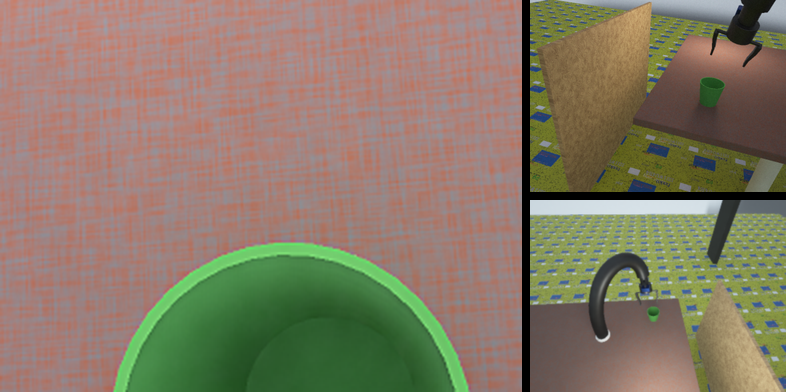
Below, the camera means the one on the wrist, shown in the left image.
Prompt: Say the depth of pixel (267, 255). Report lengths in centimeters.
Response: 22.7

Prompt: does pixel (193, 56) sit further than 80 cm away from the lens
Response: No.

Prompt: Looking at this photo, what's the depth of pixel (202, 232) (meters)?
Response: 0.317

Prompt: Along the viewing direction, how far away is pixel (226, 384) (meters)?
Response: 0.286

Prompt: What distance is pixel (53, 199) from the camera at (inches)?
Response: 13.0

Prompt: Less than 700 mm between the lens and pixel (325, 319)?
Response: Yes.

